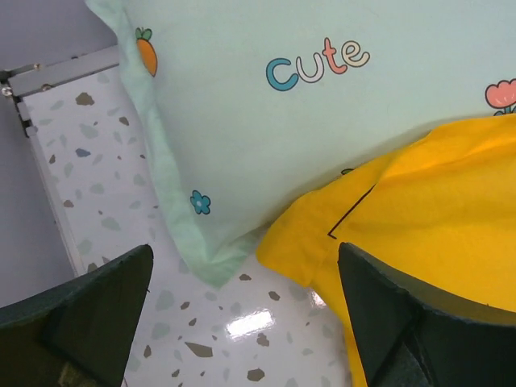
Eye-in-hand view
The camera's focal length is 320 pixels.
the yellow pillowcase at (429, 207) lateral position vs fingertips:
right: 14.9cm
